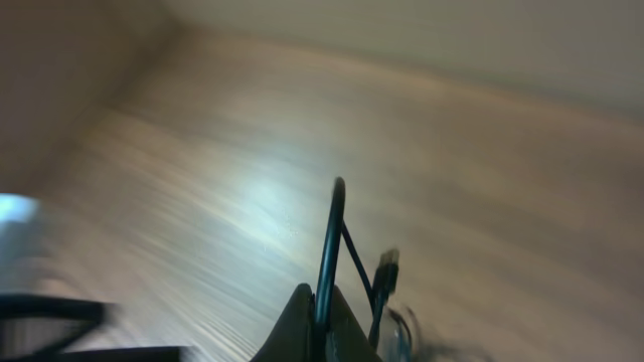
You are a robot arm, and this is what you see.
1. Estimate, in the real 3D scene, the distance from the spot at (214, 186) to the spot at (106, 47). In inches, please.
~18.4 inches
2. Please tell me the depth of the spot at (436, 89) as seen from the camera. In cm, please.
Looks like 54.6 centimetres.
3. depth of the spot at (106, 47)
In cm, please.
Roughly 73.4 centimetres from the viewpoint.
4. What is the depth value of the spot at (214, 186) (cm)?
Roughly 56.5 centimetres.
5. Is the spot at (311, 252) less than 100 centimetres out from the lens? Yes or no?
yes
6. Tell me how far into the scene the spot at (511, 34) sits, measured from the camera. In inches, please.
The spot at (511, 34) sits about 17.6 inches away.
